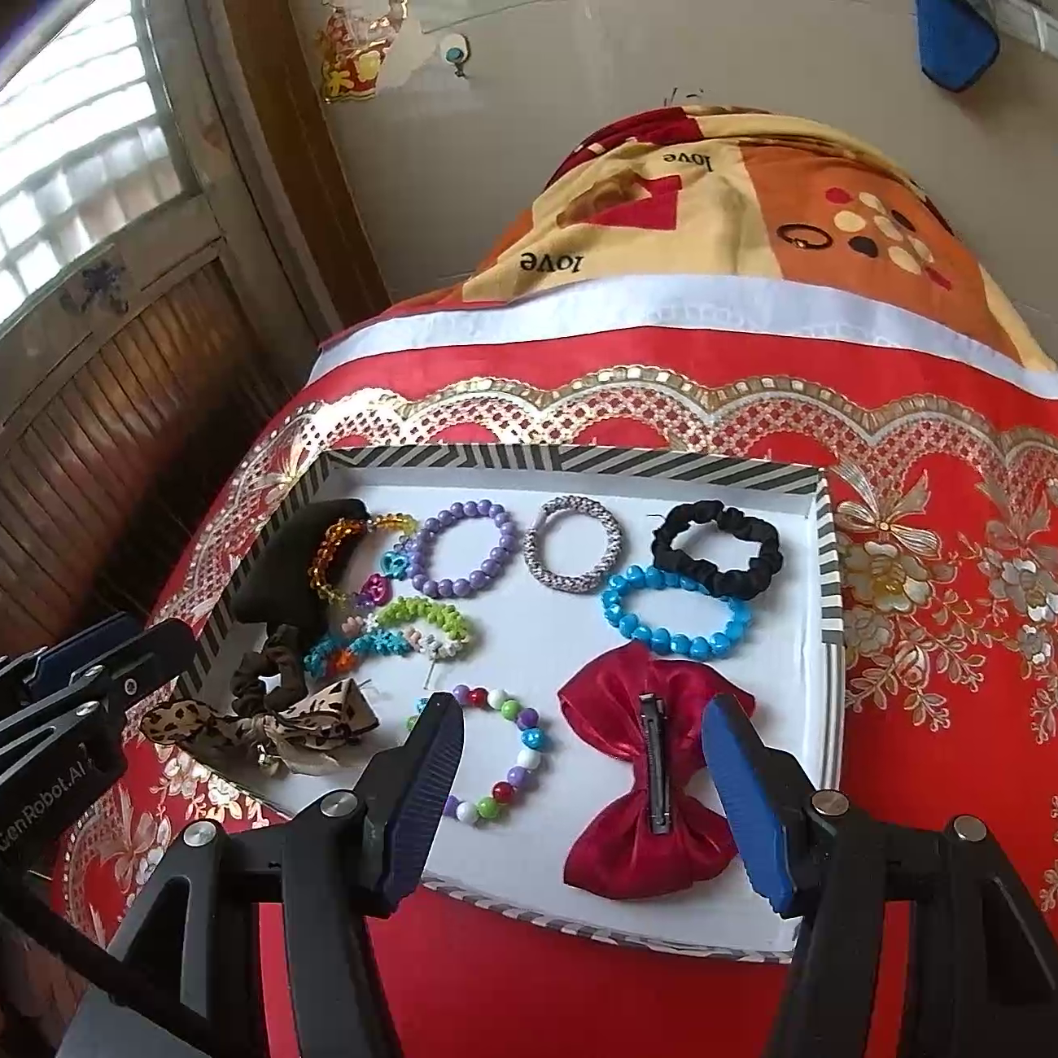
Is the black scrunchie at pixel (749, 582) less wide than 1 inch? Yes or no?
no
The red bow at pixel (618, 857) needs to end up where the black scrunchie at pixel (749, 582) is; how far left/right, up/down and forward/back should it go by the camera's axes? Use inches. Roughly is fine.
3 inches right / 4 inches up / 2 inches forward
